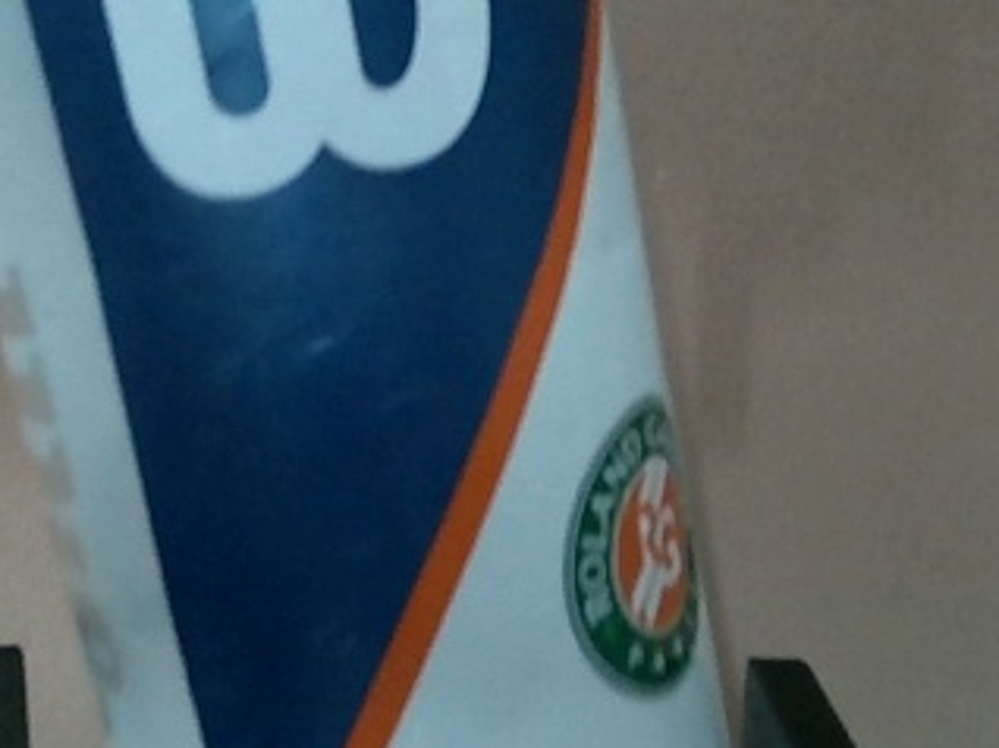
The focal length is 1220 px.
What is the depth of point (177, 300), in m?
0.104
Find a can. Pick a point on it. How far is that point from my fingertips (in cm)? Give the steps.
Where the fingertips would meet: at (385, 725), depth ≈ 16.4 cm
Can: at (312, 312), depth ≈ 10.4 cm
Forward = object depth - fingertip depth = 10.4 - 16.4 = -6.0 cm
Right of the fingertips ≈ -0.2 cm
Down from the fingertips ≈ -5.8 cm
Total distance = √(forward² + right² + down²) = √((-6.0)² + (-0.2)² + (-5.8)²) = 8.3 cm
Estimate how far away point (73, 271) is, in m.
0.107
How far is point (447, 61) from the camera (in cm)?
10.4
